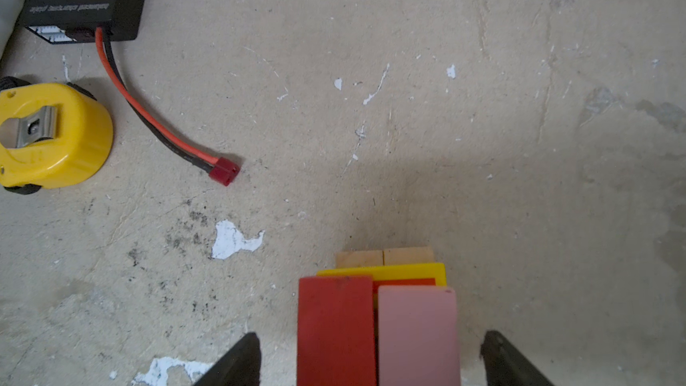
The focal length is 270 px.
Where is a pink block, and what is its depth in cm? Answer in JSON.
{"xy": [420, 380], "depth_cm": 9.5}
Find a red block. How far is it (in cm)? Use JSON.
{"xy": [335, 343], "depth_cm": 10.0}
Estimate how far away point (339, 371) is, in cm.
9.8
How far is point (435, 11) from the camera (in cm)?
17.9
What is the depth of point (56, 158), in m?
0.152
